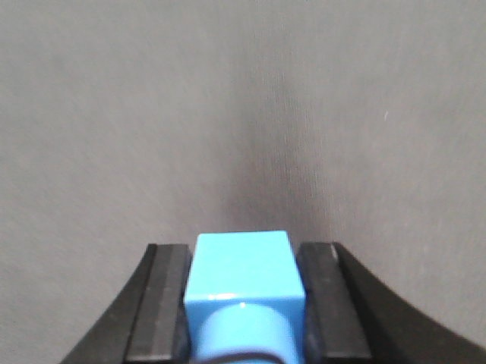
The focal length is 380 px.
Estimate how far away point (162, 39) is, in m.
0.39
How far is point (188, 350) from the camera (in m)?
0.08
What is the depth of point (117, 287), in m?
0.32
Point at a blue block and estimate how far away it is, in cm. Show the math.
Location: (245, 295)
Endpoints: (185, 293), (304, 298)
Size in the image = sqrt((304 - 185)^2 + (298 - 293)^2) = 119 px
Real size ≈ 2.7 cm
Distance from the camera = focal length * real size / size in the image = 380 * 2.7 / 119 = 8.6 cm
